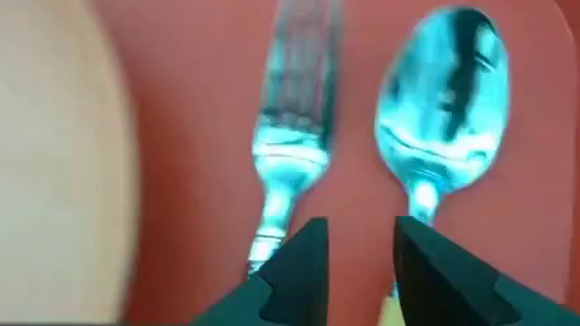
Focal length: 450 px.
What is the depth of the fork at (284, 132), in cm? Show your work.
True size ≈ 2.6 cm
Edge pixels: (255, 130), (331, 137)
Apparent size = sqrt((331 - 255)^2 + (137 - 130)^2) = 76 px
Distance from the camera = focal length * true size / apparent size = 450 * 2.6 / 76 = 15.4 cm
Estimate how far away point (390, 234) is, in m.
0.139
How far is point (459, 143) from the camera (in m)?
0.134
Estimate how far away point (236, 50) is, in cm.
15.7
